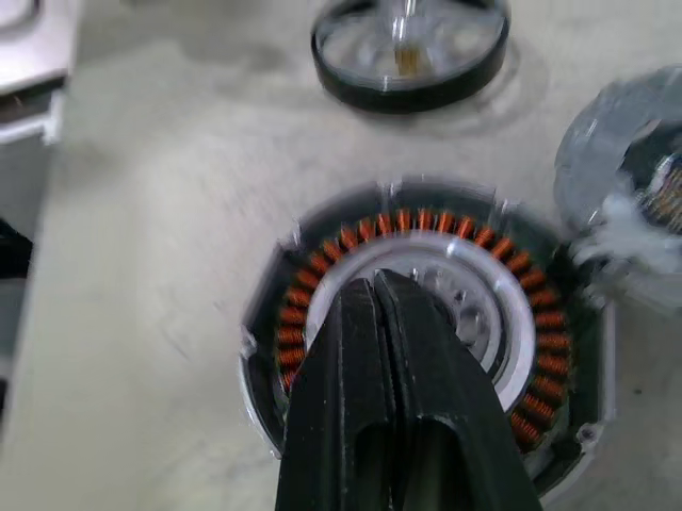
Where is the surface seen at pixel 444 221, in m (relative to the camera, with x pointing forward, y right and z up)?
(0.132, 0.034, 0.011)

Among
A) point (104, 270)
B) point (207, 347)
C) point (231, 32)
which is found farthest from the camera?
point (231, 32)

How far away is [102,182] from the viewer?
198 millimetres

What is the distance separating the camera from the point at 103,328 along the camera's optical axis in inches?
6.20

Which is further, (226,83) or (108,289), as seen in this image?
(226,83)

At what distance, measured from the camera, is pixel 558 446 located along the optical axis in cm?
9.7

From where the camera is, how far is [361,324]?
0.237ft

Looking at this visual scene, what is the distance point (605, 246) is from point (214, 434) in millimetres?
127

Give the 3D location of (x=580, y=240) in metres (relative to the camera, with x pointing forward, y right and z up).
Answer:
(0.112, 0.066, 0.004)

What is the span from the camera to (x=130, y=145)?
0.209 metres

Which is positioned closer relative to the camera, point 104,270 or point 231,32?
point 104,270

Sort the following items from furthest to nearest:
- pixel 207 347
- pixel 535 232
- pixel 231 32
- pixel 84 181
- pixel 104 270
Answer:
pixel 231 32
pixel 84 181
pixel 104 270
pixel 207 347
pixel 535 232

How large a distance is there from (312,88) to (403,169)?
0.236 feet

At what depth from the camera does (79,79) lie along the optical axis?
24.5 cm

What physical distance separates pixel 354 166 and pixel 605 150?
0.092 m

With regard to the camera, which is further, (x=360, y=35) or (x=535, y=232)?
(x=360, y=35)

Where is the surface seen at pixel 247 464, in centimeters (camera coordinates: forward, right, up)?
(12.7, -2.7, -6.4)

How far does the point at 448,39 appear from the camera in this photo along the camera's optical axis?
0.173 meters

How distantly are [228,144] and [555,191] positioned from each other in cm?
14.3

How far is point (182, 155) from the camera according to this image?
199 mm

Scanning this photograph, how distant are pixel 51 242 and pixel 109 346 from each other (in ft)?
0.218

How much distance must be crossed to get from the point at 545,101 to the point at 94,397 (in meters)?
0.213

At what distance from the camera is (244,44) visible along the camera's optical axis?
0.239 metres
